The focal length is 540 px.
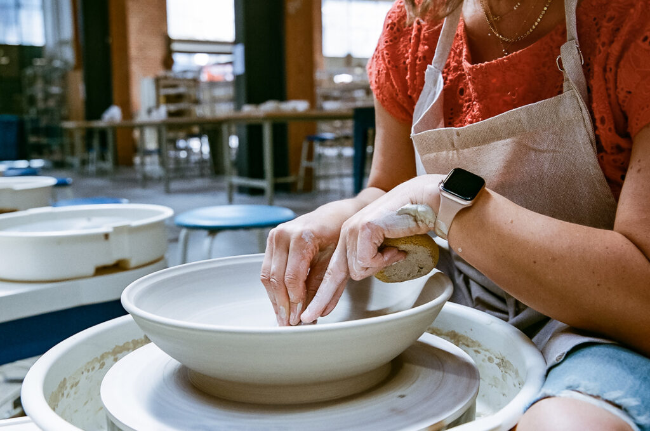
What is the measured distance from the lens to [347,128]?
8430mm

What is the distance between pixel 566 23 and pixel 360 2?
1271 centimetres

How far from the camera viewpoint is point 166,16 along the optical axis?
10.9m

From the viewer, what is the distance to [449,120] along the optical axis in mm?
932

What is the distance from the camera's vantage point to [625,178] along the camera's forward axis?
666mm

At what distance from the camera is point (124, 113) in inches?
407

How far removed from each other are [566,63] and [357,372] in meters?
0.50

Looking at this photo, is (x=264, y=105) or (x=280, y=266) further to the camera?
(x=264, y=105)

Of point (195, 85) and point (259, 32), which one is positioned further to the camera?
point (195, 85)

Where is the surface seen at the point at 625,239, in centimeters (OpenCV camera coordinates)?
(33, 3, 59)

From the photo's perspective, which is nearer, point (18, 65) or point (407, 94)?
point (407, 94)

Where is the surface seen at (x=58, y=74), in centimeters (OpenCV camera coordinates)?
(-527, -278, 1066)

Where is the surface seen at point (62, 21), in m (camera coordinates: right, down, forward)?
(-5.45, -4.04, 11.23)

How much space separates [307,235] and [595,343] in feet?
1.17

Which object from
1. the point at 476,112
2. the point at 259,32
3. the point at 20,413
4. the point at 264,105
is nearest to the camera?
the point at 476,112

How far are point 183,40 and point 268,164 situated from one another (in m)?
9.02

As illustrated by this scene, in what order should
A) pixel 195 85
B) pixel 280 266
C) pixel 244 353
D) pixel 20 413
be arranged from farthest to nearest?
pixel 195 85 > pixel 20 413 > pixel 280 266 > pixel 244 353

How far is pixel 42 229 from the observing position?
121 cm

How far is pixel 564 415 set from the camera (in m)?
0.47

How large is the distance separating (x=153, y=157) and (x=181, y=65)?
2153 millimetres

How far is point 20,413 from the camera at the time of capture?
1488 mm

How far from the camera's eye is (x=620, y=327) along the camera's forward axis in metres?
0.58

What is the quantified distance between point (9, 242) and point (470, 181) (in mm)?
784
